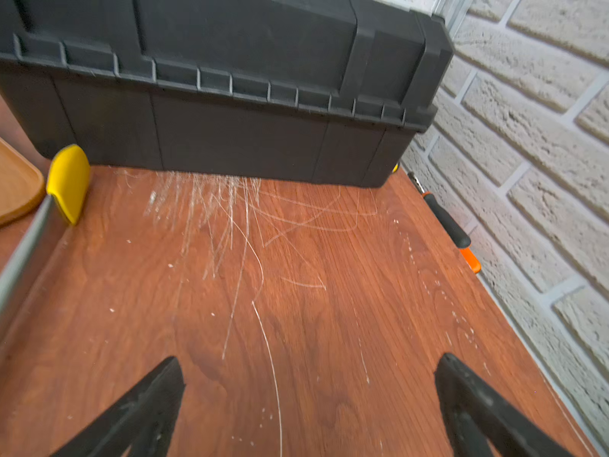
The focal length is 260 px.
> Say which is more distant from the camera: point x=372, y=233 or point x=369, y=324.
point x=372, y=233
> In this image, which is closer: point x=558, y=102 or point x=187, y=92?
point x=187, y=92
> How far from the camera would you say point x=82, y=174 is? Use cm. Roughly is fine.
23 centimetres
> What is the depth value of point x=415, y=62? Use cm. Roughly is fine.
24 centimetres
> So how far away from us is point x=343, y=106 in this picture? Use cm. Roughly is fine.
25 centimetres
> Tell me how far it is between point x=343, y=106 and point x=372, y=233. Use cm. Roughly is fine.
13 centimetres
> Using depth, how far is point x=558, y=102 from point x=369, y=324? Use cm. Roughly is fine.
31 centimetres
